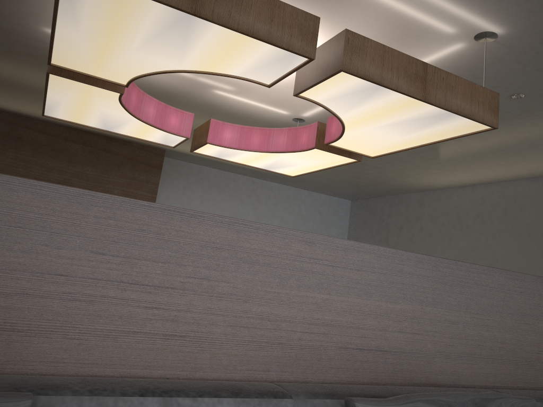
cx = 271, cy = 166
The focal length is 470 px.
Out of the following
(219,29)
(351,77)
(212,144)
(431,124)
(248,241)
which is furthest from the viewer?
(212,144)

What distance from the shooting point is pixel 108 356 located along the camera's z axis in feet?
3.35

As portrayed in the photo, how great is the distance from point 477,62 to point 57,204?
305cm

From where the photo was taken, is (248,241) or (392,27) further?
(392,27)

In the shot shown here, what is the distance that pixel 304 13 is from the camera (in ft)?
7.33

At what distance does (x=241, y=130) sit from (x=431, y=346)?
2926mm

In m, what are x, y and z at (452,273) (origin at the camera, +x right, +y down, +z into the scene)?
(0.58, 0.35, 1.52)

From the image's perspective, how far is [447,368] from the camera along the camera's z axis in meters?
1.45

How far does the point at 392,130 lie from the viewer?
10.1ft

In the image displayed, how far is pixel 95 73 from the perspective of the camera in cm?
281

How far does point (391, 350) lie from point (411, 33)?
223 centimetres

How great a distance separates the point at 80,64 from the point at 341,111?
156cm

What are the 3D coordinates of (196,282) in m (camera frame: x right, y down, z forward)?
(-0.18, 0.28, 1.13)

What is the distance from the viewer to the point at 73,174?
21.3 feet

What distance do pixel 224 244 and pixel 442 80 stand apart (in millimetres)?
1910

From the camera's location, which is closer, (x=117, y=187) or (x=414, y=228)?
(x=117, y=187)

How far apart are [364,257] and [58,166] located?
599cm

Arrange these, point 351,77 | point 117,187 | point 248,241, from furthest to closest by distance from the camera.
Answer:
point 117,187 > point 351,77 > point 248,241

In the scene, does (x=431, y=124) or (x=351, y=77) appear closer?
(x=351, y=77)

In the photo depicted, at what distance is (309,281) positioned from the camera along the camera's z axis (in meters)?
1.27

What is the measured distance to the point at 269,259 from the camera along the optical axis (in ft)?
4.03

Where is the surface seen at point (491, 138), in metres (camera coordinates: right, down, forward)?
(2.20, -0.29, 4.69)

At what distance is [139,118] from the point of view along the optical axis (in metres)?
3.60
